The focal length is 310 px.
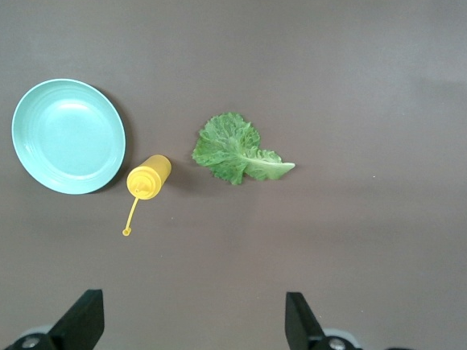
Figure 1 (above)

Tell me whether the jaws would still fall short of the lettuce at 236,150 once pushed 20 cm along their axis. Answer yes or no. Yes.
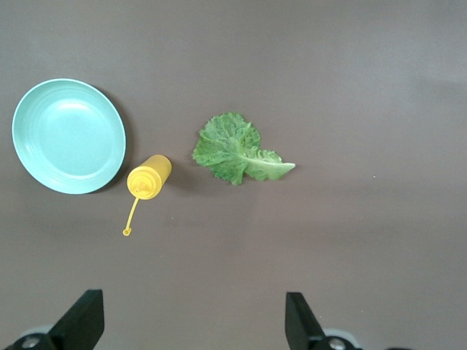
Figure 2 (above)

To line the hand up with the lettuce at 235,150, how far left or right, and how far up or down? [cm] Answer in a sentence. Lining the jaws up with the lettuce at 235,150 requires a translation of 4.5 cm right and 7.7 cm up.
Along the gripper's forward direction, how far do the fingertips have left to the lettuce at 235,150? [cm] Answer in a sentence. The fingertips would draw level with the lettuce at 235,150 after a forward move of 38.8 cm.
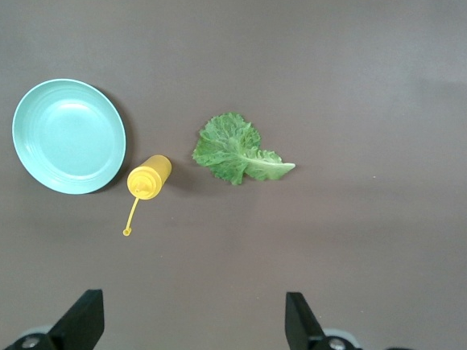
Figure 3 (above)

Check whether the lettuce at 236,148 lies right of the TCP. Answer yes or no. Yes.
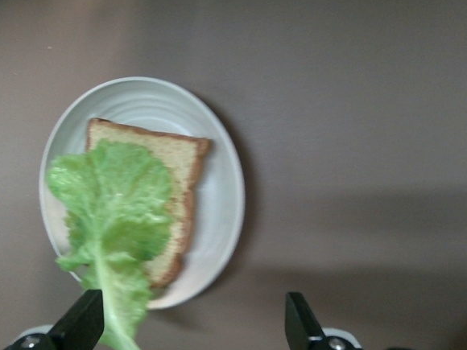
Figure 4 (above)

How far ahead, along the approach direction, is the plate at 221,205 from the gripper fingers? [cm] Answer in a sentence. The gripper's remaining advance to be level with the plate at 221,205 is 9.8 cm.
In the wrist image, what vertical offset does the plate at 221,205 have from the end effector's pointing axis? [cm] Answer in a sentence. Seen from the wrist camera, the plate at 221,205 sits off the gripper axis vertically, at 3.2 cm up.
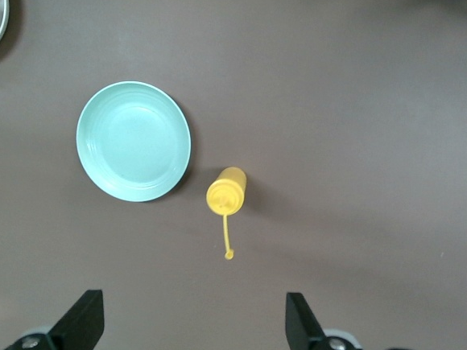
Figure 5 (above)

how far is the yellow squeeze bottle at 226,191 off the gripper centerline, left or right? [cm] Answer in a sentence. Centering the tool tip on the yellow squeeze bottle at 226,191 calls for a sideways translation of 2.4 cm right.
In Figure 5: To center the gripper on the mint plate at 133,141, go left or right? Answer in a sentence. The lateral correction needed for the mint plate at 133,141 is to the left.
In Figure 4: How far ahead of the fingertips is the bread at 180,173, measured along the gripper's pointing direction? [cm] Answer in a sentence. The gripper's remaining advance to be level with the bread at 180,173 is 9.4 cm.
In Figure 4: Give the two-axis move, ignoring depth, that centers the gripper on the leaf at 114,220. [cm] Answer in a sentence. Pointing the fingers straight at the leaf at 114,220 calls for a shift of 6.7 cm left and 2.5 cm up.
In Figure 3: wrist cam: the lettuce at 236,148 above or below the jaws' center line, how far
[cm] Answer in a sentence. In the wrist view, the vertical jog that puts the tool tip in line with the lettuce at 236,148 is 8.0 cm up.
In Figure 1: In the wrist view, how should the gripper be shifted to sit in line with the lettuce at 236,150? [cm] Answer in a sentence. The end effector points straight at the lettuce at 236,150 after shifting 4.7 cm right and 7.7 cm up.
